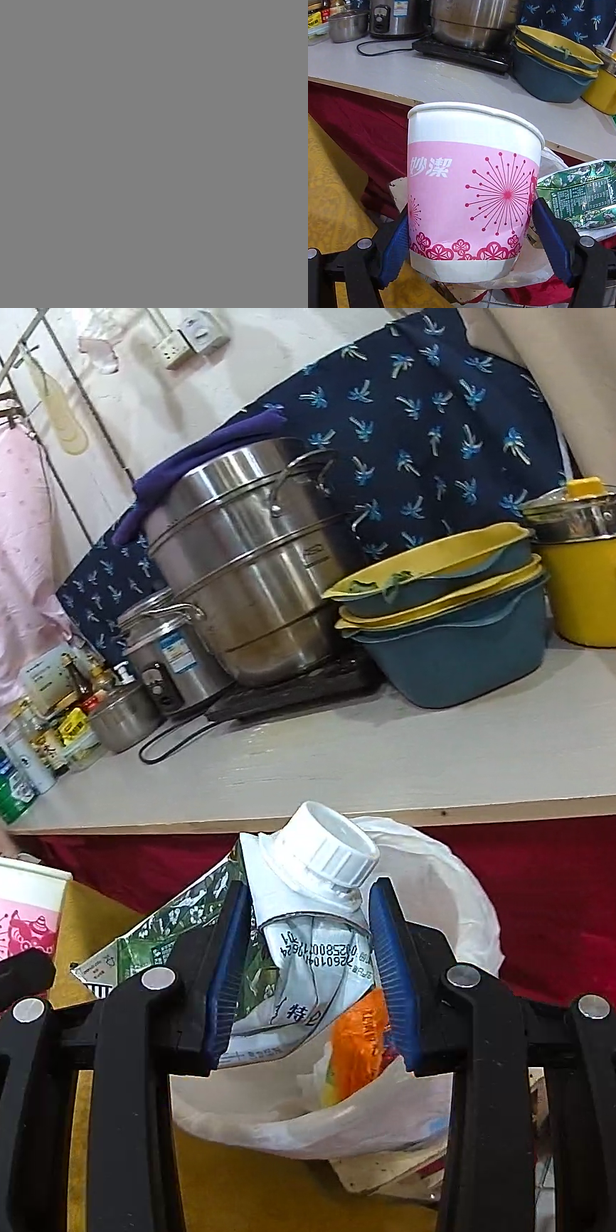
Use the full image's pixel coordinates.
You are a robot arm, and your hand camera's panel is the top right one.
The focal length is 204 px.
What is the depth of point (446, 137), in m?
0.093
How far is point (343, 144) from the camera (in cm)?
67.5
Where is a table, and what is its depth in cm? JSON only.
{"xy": [308, 148], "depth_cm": 26.9}
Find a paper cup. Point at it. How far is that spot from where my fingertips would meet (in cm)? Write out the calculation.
Where the fingertips would meet: pixel (473, 201), depth ≈ 13.1 cm
Paper cup: pixel (473, 198), depth ≈ 8.9 cm
Ahead = object depth - fingertip depth = 8.9 - 13.1 = -4.2 cm
Right of the fingertips ≈ 0.0 cm
Down from the fingertips ≈ -1.2 cm
Straight-line distance = √(ahead² + right² + down²) = √((-4.2)² + 0.0² + (-1.2)²) = 4.4 cm
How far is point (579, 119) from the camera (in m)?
0.439
